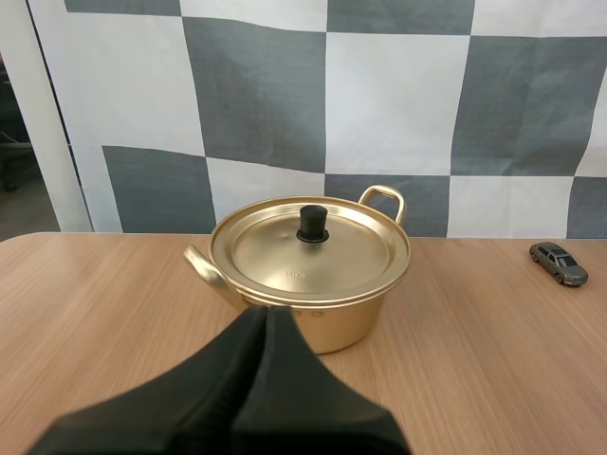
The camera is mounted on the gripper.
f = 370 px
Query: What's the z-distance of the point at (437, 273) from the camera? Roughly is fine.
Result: 399 mm.
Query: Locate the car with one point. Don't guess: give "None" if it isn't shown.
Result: (559, 263)
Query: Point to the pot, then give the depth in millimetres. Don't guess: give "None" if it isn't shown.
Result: (313, 283), 264 mm
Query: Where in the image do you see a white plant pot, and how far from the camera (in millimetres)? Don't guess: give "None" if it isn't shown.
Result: None
